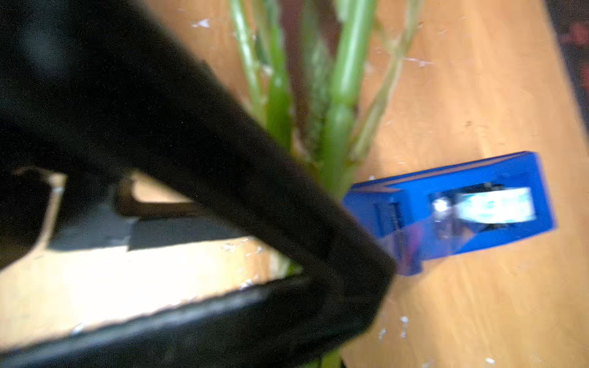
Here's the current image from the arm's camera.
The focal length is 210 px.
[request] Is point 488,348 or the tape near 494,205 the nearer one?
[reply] the tape near 494,205
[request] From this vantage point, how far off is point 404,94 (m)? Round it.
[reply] 0.21 meters
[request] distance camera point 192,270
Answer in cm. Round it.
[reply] 14 centimeters
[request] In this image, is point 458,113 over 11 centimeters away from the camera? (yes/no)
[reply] yes
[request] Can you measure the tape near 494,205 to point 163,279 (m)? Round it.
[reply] 0.22 meters
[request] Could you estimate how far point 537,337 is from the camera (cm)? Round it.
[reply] 23 centimeters
